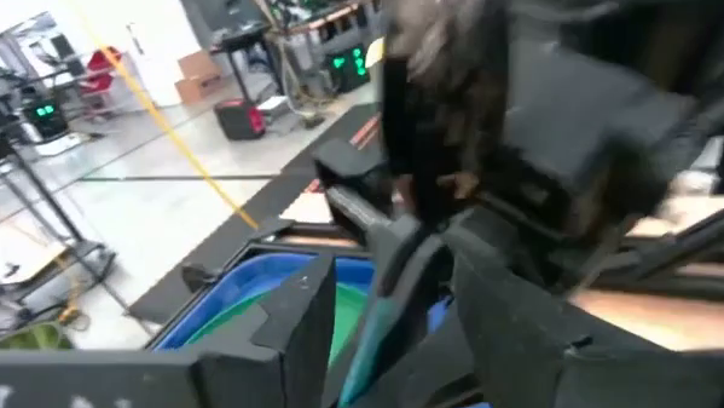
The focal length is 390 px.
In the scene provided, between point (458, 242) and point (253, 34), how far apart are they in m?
4.679

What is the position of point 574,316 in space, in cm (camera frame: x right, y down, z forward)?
(3.7, 2.0, 6.8)

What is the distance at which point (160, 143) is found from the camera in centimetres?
508.3

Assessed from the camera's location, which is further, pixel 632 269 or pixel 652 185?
pixel 632 269

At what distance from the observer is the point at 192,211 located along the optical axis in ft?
9.916

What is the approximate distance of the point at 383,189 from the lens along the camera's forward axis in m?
0.179

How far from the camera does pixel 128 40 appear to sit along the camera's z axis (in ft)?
17.536

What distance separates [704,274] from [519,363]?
0.399m

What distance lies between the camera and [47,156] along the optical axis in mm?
5032

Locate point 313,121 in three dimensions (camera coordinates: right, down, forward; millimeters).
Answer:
(-497, -842, 4019)

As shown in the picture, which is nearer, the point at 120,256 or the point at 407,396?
the point at 407,396

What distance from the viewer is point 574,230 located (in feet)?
0.399

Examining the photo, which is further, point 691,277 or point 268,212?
point 268,212

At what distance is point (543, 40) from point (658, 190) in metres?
0.050

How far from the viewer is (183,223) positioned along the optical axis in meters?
2.874

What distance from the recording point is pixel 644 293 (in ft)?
1.203

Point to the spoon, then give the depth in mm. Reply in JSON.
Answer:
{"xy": [376, 337], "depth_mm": 129}

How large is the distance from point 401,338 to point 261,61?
5.000 m
